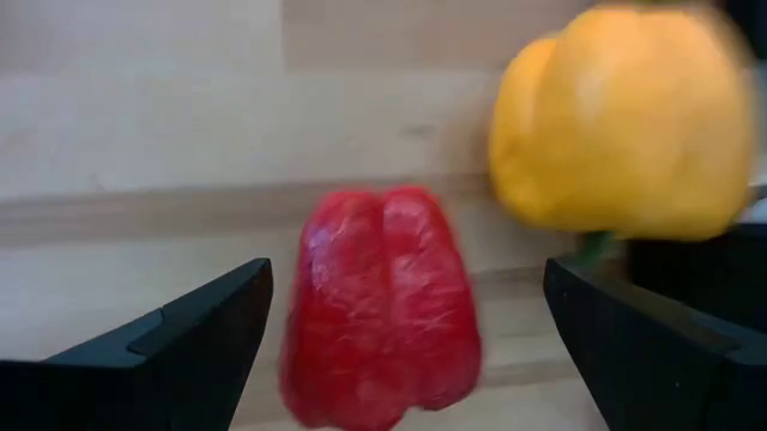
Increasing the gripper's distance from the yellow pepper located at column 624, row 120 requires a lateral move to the left.
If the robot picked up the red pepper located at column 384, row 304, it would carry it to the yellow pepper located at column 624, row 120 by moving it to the right in the frame.
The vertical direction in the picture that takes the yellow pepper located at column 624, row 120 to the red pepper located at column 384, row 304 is down.
